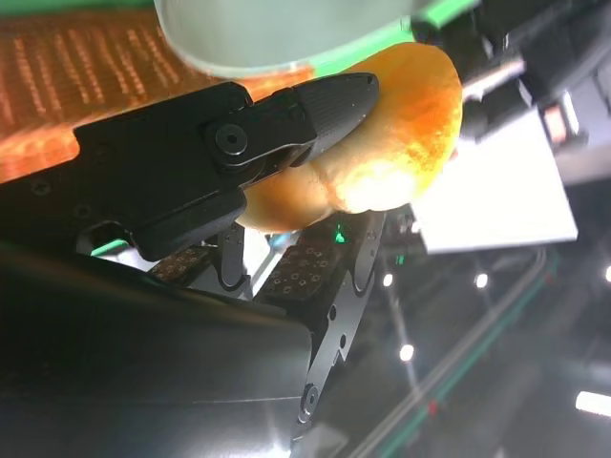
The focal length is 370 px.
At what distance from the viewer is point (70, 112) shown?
0.203 meters

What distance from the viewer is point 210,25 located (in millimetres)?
199

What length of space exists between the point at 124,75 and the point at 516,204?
7.720ft

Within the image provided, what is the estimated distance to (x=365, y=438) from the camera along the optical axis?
3.283 m

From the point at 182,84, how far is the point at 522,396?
3.573 meters

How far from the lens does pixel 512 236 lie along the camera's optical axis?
7.474 feet

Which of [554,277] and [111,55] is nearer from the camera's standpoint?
[111,55]

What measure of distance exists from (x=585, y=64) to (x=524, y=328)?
12.456 feet

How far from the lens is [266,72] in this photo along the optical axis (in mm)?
230

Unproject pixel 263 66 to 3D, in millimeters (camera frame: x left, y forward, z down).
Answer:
(28, 226, -99)

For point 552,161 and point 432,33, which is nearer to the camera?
point 432,33

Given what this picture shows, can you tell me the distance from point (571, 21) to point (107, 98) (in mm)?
291

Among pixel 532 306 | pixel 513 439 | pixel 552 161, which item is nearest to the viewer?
pixel 552 161

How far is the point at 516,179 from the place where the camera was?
2.105 meters

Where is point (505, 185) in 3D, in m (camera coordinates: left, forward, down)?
(-1.148, 2.168, -0.250)

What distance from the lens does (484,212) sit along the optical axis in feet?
7.685

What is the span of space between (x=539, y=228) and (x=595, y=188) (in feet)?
9.156

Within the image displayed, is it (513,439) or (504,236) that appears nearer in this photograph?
(504,236)

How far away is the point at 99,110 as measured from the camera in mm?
210

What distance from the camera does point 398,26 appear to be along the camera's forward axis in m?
0.249

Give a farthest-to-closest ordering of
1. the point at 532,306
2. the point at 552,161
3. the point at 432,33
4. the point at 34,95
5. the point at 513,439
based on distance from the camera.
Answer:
1. the point at 532,306
2. the point at 513,439
3. the point at 552,161
4. the point at 432,33
5. the point at 34,95

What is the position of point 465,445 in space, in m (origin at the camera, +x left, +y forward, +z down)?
(-1.218, 2.880, 1.706)

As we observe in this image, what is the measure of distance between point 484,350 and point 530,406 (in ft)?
2.048
